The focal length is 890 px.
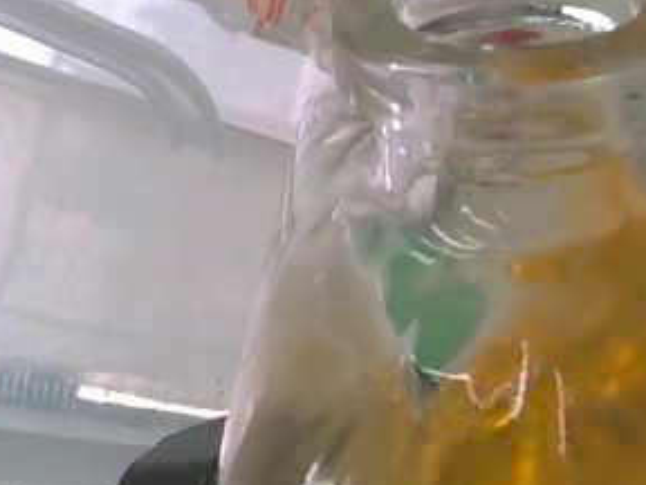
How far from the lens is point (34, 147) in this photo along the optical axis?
38.5 cm

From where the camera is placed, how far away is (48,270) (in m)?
0.379

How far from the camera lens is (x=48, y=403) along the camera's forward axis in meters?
0.394

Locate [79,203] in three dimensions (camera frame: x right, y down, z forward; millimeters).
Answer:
(-99, -15, 385)

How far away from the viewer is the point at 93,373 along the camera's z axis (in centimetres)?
39.0

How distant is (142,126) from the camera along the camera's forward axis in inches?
15.99

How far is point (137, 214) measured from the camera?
0.391 m

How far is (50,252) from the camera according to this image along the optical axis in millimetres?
379

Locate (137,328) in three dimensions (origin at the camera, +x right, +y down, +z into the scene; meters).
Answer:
(-0.078, 0.037, 0.387)

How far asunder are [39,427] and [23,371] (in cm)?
3.3

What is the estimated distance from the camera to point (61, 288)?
0.380m

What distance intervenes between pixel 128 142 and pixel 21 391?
0.116m

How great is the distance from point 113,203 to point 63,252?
0.095 feet

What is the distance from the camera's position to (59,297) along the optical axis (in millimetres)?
380

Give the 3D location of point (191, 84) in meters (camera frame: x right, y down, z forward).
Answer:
(-0.059, -0.072, 0.429)

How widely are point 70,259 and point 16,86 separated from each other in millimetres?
75
